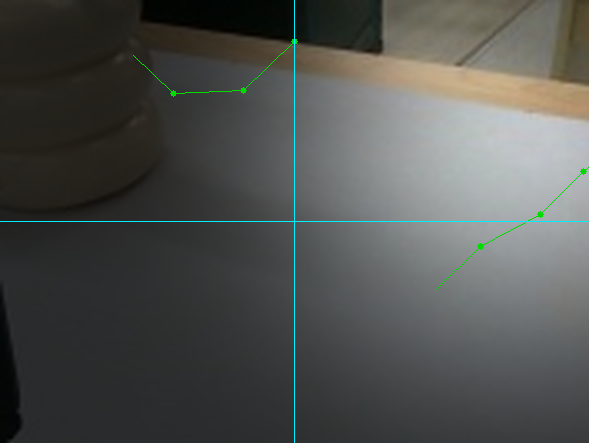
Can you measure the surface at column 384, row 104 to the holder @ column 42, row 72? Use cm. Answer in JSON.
{"value_cm": 20.0}

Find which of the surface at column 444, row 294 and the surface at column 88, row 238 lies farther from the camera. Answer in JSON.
{"value": "surface at column 88, row 238"}

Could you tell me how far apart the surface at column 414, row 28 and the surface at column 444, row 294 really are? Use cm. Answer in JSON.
{"value_cm": 259.7}

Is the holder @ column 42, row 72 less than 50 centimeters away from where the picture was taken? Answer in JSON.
{"value": true}

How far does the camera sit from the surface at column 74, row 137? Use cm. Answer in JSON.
{"value_cm": 33.3}

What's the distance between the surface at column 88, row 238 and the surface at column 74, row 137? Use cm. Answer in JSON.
{"value_cm": 4.5}

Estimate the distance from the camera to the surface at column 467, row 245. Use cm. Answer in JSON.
{"value_cm": 30.6}

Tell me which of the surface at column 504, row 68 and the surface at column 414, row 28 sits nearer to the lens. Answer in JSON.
{"value": "surface at column 504, row 68"}

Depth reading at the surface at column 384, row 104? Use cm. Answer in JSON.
{"value_cm": 43.3}

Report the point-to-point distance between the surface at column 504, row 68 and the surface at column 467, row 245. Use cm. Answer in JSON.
{"value_cm": 218.3}

